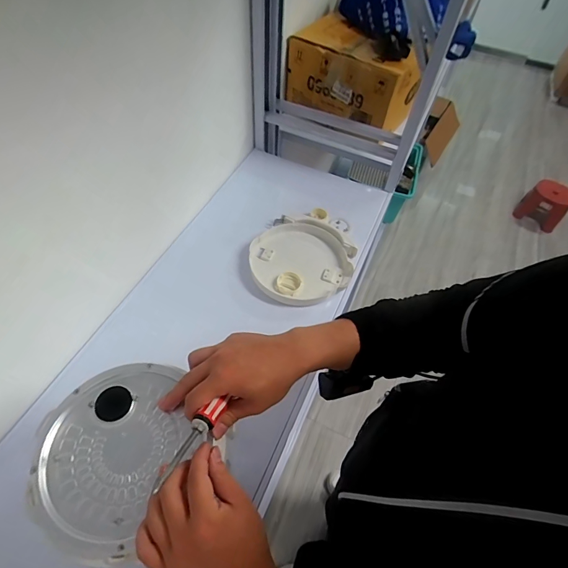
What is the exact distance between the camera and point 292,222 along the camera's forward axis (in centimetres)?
84.3

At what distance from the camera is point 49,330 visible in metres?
0.721

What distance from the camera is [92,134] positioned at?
719mm

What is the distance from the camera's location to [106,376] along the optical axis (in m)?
0.436

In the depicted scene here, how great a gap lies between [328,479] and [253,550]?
4.042 ft

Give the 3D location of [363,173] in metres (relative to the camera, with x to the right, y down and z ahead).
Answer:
(0.233, -0.324, 1.058)

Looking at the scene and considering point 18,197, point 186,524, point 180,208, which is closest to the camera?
point 186,524

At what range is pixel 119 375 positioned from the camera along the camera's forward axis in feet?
1.442

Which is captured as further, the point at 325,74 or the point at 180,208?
the point at 325,74

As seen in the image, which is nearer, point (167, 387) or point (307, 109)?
point (167, 387)

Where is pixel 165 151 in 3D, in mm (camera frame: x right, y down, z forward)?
(-261, -292, 797)

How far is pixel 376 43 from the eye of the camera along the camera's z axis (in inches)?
40.16

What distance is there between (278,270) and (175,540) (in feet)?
1.758

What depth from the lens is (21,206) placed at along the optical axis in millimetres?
694

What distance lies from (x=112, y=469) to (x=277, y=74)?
3.271 feet

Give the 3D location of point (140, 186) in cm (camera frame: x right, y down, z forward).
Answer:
(-32.0, -21.7, 80.4)

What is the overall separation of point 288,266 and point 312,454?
38.20 inches

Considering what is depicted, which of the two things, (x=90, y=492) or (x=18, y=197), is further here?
(x=18, y=197)

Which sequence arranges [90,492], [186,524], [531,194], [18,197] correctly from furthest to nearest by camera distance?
[531,194]
[18,197]
[90,492]
[186,524]

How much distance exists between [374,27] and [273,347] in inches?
42.07

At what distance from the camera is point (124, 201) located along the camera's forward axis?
2.621ft

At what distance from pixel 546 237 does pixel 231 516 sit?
248.6 cm

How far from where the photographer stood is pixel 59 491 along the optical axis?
37.2 cm
